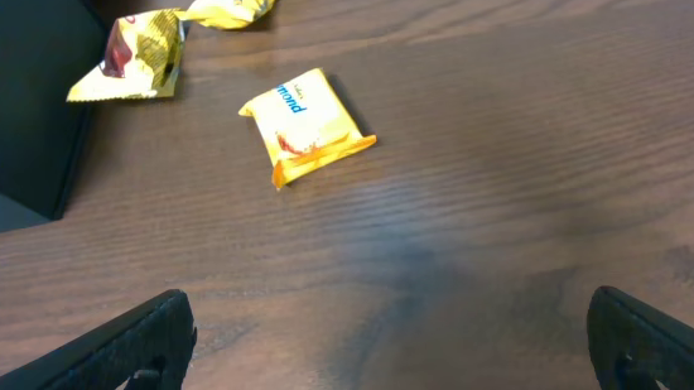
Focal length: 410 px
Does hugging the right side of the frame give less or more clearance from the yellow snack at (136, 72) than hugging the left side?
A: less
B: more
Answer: B: more
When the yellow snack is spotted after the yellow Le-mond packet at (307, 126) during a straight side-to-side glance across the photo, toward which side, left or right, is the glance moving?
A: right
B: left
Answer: B: left
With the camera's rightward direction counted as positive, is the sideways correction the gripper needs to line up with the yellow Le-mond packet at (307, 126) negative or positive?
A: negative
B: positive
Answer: A: negative
